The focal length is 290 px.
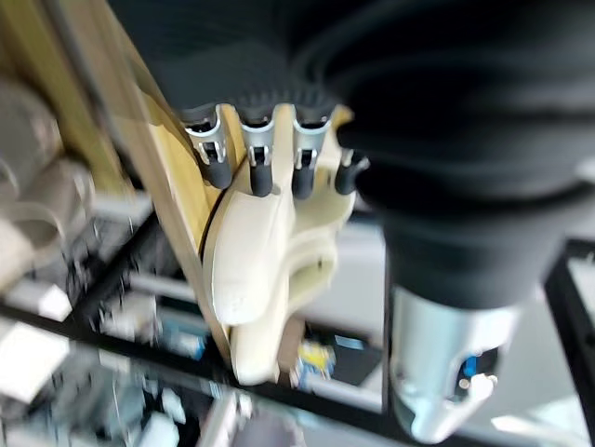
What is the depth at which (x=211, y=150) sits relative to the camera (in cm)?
12.9

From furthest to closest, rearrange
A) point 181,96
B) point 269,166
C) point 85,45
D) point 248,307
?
point 248,307 → point 269,166 → point 85,45 → point 181,96

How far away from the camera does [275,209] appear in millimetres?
180

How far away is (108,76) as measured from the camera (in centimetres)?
10.4

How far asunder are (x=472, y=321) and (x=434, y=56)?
0.057 metres

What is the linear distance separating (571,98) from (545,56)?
11 millimetres

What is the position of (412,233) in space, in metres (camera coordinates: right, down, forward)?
(0.024, -0.002, 0.064)

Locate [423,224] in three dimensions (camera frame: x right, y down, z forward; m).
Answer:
(0.025, -0.003, 0.060)

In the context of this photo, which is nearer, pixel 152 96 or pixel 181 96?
pixel 181 96

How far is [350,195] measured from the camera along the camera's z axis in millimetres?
240

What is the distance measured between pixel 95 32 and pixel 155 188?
2.37 inches

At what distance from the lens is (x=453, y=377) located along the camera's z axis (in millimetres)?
98

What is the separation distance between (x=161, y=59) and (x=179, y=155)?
75mm

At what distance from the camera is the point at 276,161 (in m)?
0.182

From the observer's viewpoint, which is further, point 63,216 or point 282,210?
point 63,216

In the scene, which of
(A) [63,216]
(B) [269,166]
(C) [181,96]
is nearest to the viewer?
(C) [181,96]

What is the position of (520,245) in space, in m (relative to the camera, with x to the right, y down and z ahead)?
(0.043, 0.001, 0.058)

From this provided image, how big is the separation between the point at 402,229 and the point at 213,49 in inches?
2.20

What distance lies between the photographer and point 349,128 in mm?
63

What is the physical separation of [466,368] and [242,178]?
5.69 inches

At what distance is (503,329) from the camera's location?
0.064 meters

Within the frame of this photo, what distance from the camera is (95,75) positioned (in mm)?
105

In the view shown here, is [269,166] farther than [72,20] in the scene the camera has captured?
Yes
